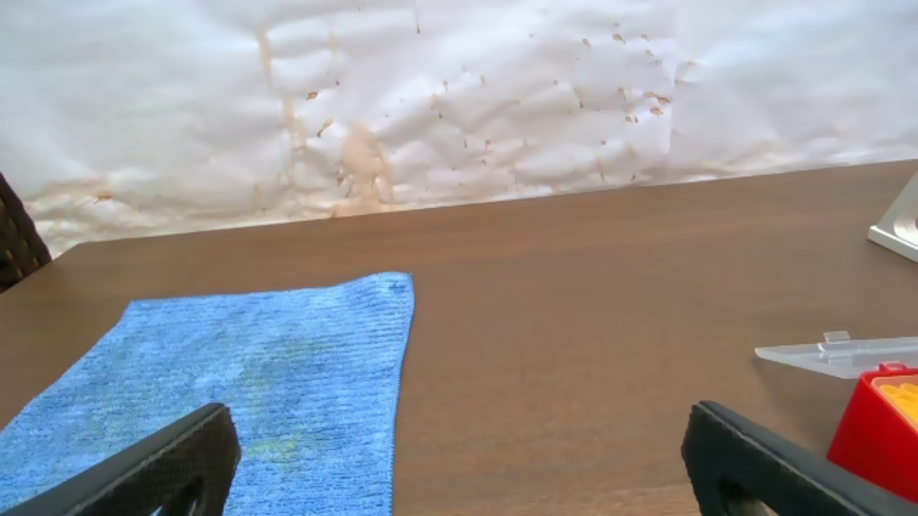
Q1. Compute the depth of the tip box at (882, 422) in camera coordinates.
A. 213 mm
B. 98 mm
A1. A

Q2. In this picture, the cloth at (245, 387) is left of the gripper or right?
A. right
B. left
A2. B

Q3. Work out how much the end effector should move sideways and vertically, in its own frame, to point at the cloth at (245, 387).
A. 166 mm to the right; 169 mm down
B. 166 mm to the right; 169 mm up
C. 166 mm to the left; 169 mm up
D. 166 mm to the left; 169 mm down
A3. D

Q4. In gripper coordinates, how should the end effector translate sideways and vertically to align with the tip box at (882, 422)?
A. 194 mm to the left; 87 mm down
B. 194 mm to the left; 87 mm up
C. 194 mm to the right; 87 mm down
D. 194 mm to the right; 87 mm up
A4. C

